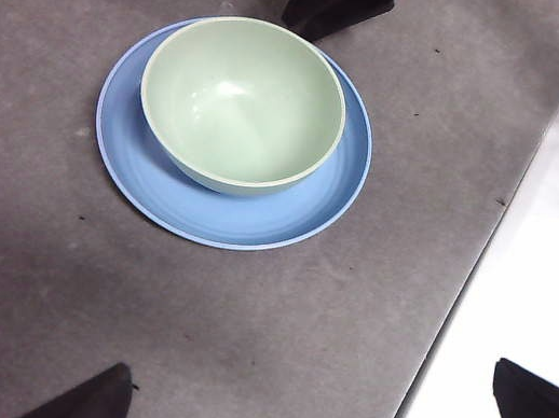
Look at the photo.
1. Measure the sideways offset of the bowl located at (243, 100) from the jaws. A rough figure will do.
58 mm left
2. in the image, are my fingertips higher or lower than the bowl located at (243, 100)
lower
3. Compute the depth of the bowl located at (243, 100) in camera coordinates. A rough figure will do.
390 mm
